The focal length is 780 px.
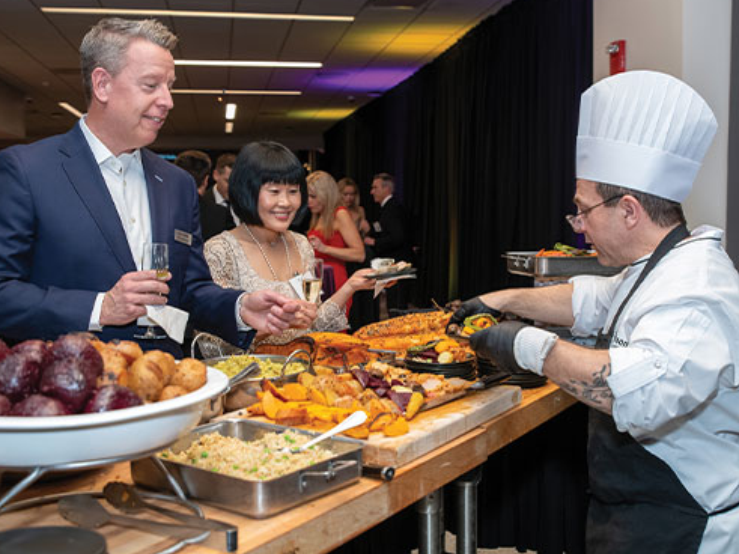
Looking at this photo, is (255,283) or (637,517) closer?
(637,517)

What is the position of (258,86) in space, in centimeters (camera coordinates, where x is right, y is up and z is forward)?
(-168, 288, 1187)

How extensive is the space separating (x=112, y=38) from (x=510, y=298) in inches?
57.4

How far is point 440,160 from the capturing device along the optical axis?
994 centimetres

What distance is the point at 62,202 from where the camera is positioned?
7.06 feet

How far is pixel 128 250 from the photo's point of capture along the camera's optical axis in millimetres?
2221

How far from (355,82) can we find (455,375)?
993 cm

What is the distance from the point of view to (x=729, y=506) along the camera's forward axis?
1741 millimetres

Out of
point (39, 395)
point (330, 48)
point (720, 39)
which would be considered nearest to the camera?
point (39, 395)

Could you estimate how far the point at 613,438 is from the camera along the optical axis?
1864 millimetres

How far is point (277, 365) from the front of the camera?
2.13 meters

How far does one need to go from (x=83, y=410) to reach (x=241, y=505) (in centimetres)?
31

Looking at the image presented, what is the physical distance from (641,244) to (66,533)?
58.0 inches

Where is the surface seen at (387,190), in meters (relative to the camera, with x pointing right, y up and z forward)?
(0.22, 1.06, 9.55)

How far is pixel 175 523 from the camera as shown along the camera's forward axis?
48.6 inches

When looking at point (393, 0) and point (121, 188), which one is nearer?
point (121, 188)

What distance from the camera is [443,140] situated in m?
9.88

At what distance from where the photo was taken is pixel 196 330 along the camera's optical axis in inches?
109

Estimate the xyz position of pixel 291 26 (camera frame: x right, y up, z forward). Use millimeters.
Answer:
(-819, 2624, 8211)

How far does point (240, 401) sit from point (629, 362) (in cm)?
91

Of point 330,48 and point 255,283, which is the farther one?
point 330,48

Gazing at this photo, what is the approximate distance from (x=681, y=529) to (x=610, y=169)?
34.3 inches

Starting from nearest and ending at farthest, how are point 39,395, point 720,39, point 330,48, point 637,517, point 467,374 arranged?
point 39,395
point 637,517
point 467,374
point 720,39
point 330,48
